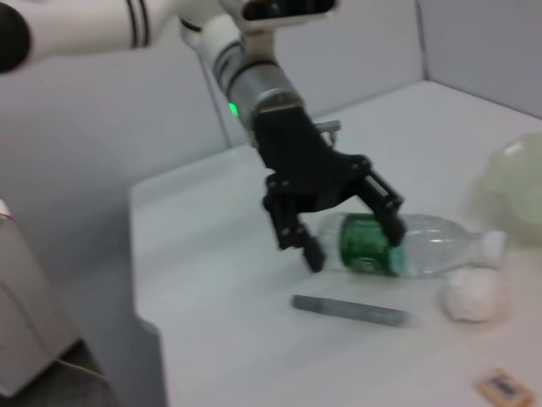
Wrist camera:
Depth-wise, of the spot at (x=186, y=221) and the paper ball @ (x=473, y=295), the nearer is the paper ball @ (x=473, y=295).
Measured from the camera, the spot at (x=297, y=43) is 91.1 cm away.
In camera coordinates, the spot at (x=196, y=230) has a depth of 70.9 cm.
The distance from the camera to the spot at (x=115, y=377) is 111.9 cm.
